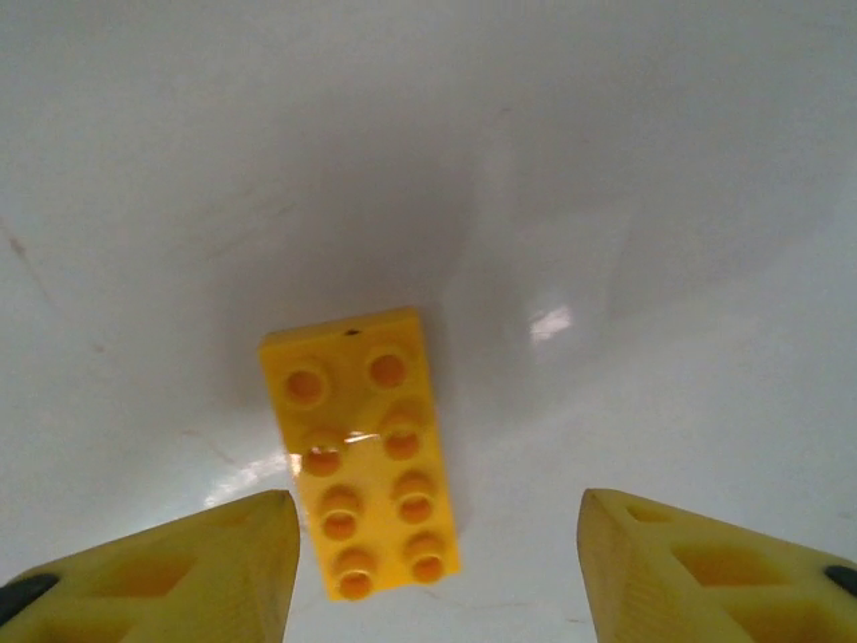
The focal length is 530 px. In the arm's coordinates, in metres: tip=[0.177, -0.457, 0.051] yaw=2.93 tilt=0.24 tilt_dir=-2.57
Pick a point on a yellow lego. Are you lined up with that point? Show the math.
Yellow lego: at (362, 448)
Going straight down, the gripper lands at: (423, 465)
Offset right in the image ≈ -0.012 m
Offset up in the image ≈ 0.006 m
Image right, in the arm's axes = (cos(yaw), sin(yaw)) = (cos(2.93), sin(2.93)) = (-0.978, 0.210)
Image up, in the arm's axes = (-sin(yaw), cos(yaw)) = (-0.210, -0.978)
Move = offset right × image right + offset up × image up = -0.012 × (-0.978, 0.210) + 0.006 × (-0.210, -0.978) = (0.010, -0.008) m
Goal = tip + move = (0.177, -0.457) + (0.010, -0.008) = (0.187, -0.465) m
Distance to move = √(0.010² + (-0.008)²) = 0.013 m
Lined up (within 0.02 m)? 0.013 < 0.02, so yes
